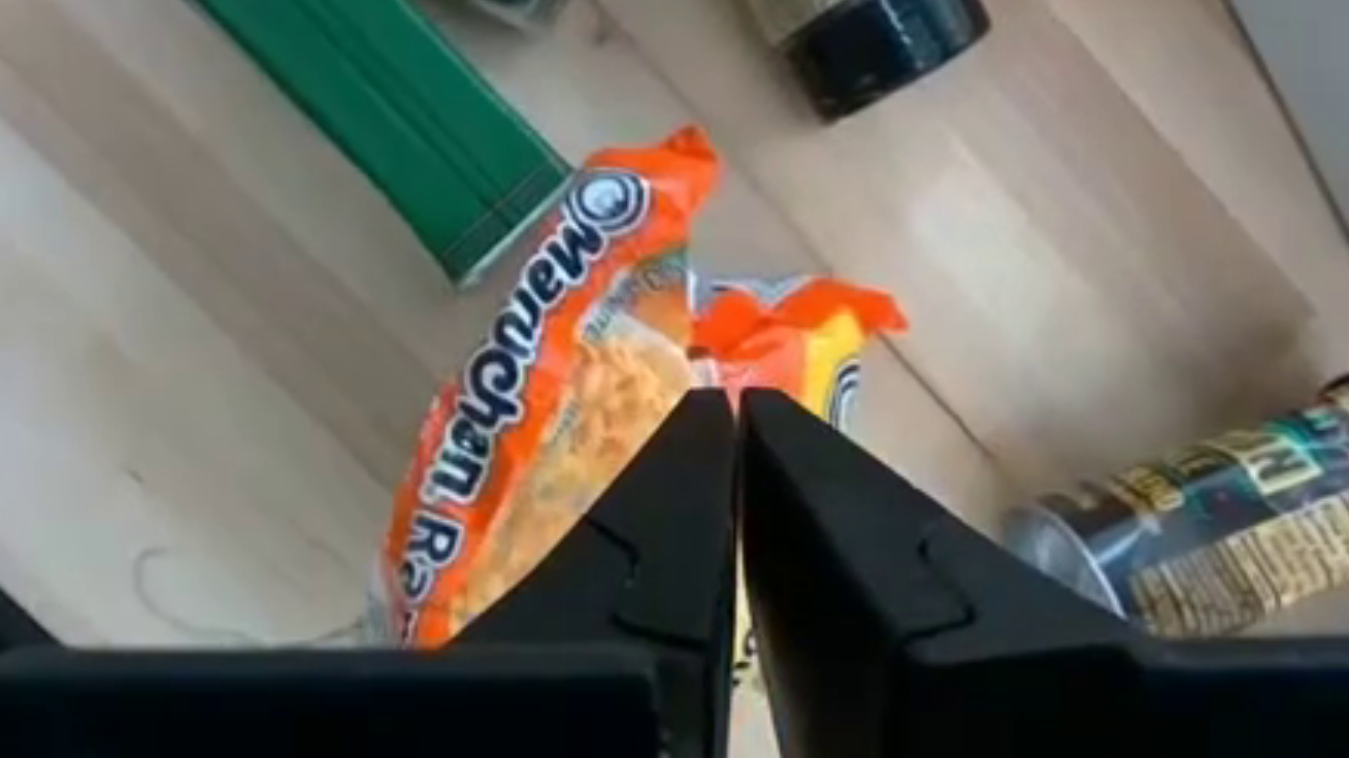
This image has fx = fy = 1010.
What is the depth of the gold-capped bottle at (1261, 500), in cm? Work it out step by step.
Actual size ≈ 3.8 cm
Opposite edges: (1242, 432), (1291, 604)
Size in pixels = √((1291 - 1242)² + (604 - 432)²) = 179 px
Distance = focal length × actual size / size in pixels = 1010 × 3.8 / 179 = 21.4 cm
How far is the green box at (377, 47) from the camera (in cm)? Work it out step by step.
Actual size ≈ 2.6 cm
Opposite edges: (308, 113), (415, 11)
Size in pixels = √((415 - 308)² + (113 - 11)²) = 148 px
Distance = focal length × actual size / size in pixels = 1010 × 2.6 / 148 = 17.7 cm
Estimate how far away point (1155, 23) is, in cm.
26.6
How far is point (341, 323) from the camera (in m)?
0.232
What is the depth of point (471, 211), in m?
0.180
